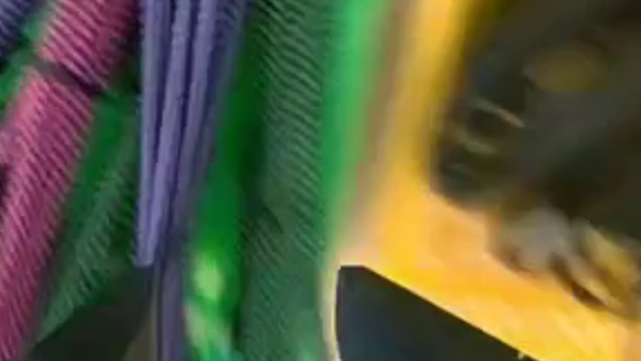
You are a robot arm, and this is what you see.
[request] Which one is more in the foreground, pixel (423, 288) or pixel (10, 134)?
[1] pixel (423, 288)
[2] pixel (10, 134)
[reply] 2
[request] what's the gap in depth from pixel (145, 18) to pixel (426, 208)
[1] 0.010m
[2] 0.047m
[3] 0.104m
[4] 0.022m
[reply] 4
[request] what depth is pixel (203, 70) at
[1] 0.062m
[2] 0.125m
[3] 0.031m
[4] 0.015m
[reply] 2
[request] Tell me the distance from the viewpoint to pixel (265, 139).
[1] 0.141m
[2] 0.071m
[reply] 1
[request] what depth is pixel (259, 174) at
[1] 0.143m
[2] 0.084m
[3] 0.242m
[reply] 1
